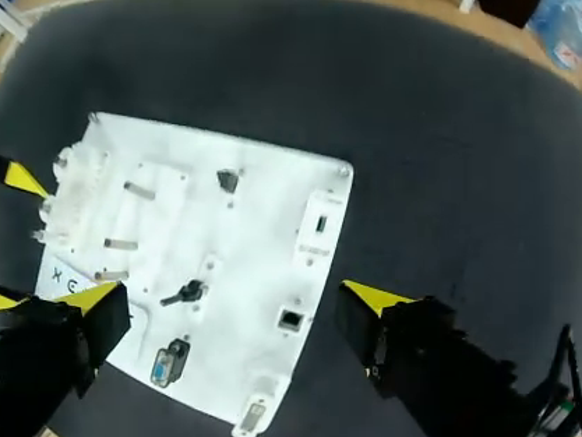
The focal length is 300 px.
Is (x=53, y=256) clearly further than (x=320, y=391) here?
Yes

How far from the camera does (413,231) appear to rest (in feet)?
0.78

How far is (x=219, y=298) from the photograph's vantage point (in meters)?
0.23

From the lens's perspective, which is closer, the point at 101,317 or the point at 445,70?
the point at 101,317

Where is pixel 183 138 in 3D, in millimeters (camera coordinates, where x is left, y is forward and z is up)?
(101, 260, 75)

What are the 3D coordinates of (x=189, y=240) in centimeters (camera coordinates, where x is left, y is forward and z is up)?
(8.7, 24.5, -2.0)

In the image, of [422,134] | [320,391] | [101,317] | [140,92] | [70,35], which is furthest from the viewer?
[70,35]

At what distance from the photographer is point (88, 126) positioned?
0.908ft

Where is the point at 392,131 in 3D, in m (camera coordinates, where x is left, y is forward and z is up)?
(-0.095, 0.250, 0.076)

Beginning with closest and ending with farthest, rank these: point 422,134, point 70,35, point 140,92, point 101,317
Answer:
1. point 101,317
2. point 422,134
3. point 140,92
4. point 70,35

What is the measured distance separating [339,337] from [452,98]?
0.813 ft

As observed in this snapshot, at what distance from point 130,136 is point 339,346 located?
28.5 centimetres

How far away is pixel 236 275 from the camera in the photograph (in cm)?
23.7

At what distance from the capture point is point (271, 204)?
0.800 feet

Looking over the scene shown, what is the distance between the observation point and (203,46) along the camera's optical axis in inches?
11.09

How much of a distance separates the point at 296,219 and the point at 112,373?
9.67 inches

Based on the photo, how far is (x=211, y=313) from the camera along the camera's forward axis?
234mm

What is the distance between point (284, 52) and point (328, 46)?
48 mm

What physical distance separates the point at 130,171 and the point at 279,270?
0.17m

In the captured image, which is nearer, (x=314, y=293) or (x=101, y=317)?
(x=101, y=317)

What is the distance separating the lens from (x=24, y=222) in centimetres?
26.5

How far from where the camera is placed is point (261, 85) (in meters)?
0.27

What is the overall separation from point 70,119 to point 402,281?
0.41 m
